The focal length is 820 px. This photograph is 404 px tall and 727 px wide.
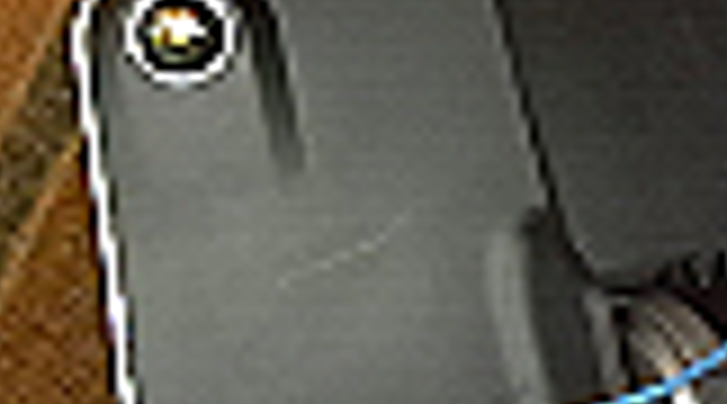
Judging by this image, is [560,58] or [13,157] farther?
[13,157]

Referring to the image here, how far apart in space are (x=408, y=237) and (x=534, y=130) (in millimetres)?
108

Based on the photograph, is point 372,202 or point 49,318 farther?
point 49,318

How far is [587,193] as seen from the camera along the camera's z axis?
0.470 metres

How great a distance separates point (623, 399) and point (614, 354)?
0.108 ft

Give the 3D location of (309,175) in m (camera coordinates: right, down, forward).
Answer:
(-0.027, -0.014, 0.432)

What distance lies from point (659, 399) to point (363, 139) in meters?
0.196

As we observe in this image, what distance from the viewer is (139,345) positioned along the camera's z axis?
41.8 cm

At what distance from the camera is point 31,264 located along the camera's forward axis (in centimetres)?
69.6

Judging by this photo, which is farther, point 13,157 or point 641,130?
point 13,157

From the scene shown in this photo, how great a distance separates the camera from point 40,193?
0.699m

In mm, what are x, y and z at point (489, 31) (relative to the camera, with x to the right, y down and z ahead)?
(70, -96, 446)

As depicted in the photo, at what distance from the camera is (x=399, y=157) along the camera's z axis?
1.424ft

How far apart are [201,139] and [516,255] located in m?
0.174

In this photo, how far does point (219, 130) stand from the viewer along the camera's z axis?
0.433 metres

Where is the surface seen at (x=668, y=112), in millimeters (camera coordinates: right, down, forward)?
(187, -55, 479)

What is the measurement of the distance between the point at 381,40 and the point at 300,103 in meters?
0.056

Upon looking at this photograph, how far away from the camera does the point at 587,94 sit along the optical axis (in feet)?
1.573

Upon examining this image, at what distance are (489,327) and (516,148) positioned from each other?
97mm

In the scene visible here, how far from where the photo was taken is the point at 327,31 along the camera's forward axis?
444 millimetres

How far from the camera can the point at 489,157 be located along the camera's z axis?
43.4 centimetres
